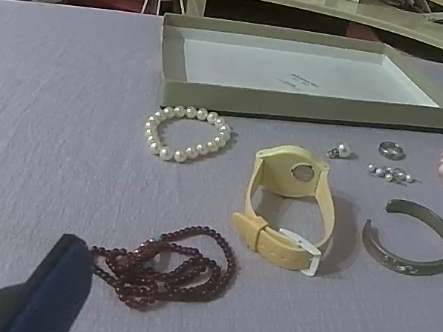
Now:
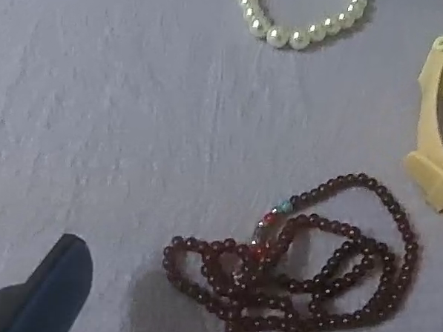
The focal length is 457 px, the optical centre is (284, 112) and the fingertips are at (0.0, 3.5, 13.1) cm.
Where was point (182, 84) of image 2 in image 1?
[105, 174]
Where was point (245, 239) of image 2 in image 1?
[131, 250]
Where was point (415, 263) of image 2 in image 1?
[234, 274]
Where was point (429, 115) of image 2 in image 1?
[246, 193]
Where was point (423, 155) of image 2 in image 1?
[240, 214]
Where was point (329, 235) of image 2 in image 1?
[182, 255]
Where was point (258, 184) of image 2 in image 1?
[145, 227]
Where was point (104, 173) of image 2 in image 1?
[55, 214]
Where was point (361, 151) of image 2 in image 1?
[211, 217]
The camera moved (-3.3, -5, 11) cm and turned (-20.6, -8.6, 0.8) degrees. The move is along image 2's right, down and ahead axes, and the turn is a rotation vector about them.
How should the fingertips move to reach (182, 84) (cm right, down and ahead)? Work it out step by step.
Match in image 1: (105, 174)
Lens distortion: too large to triangulate
Depth by eye ≈ 18.1 cm
Right of the camera = (x - centre x) · depth / focal length = (182 - 284) · 18.1 / 457 = -4.0 cm
Down from the camera = (y - centre y) · depth / focal length = (84 - 112) · 18.1 / 457 = -1.1 cm
Offset = (right, down, depth) - fingertips = (-4.0, -1.1, 18.1) - (0.0, 3.5, 13.1) = (-4.0, -4.6, 5.0) cm
Between the fingers? no
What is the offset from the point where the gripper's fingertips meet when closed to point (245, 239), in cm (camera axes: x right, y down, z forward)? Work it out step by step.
Match in image 1: (131, 250)
Lens distortion: too large to triangulate
Depth by eye ≈ 13.9 cm
Right of the camera = (x - centre x) · depth / focal length = (245 - 284) · 13.9 / 457 = -1.2 cm
Down from the camera = (y - centre y) · depth / focal length = (239 - 112) · 13.9 / 457 = 3.9 cm
Offset = (right, down, depth) - fingertips = (-1.2, 3.9, 13.9) - (0.0, 3.5, 13.1) = (-1.2, 0.4, 0.8) cm
Between the fingers? maybe
